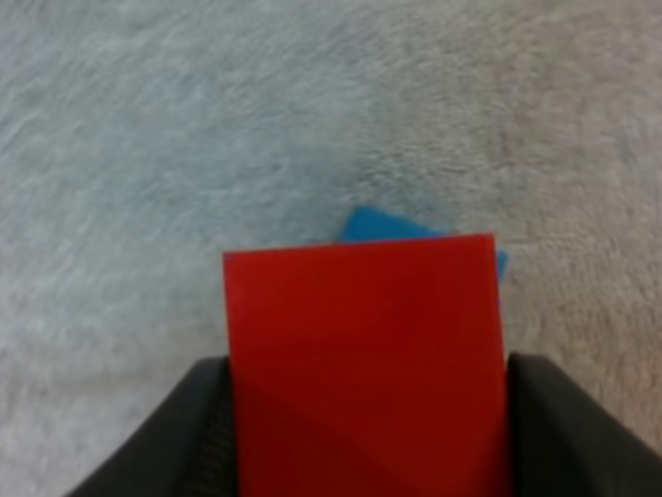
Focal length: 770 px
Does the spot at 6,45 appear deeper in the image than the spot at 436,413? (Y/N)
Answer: Y
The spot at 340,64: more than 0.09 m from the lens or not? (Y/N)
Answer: Y
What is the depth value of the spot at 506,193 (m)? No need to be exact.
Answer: 0.23
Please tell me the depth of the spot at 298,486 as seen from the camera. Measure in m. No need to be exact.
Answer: 0.12
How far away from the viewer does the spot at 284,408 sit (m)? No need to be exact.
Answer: 0.12
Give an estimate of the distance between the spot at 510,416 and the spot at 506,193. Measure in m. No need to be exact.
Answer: 0.12
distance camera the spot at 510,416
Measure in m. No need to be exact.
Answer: 0.12
